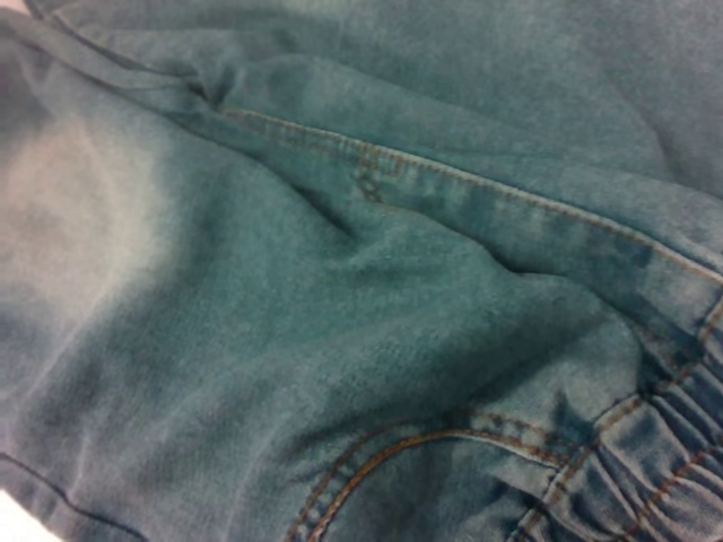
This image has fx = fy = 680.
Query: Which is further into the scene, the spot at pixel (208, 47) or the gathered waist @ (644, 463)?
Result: spot at pixel (208, 47)
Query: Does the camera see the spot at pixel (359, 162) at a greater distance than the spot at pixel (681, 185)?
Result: yes
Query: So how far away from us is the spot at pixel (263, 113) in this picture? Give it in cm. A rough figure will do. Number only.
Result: 29
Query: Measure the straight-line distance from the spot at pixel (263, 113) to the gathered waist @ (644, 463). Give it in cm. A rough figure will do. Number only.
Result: 20
